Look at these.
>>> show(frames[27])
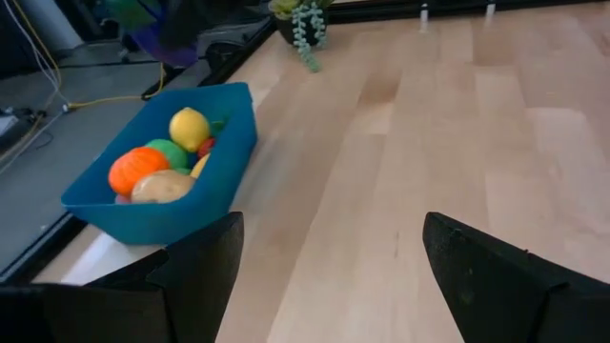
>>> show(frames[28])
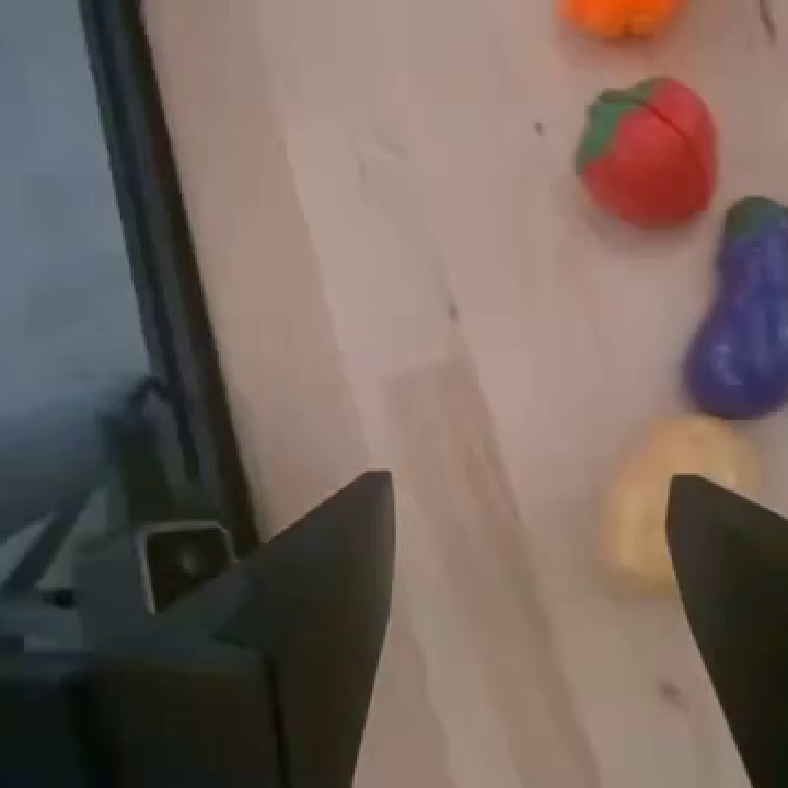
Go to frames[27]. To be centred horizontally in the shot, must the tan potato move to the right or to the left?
right
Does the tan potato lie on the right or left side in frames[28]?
right
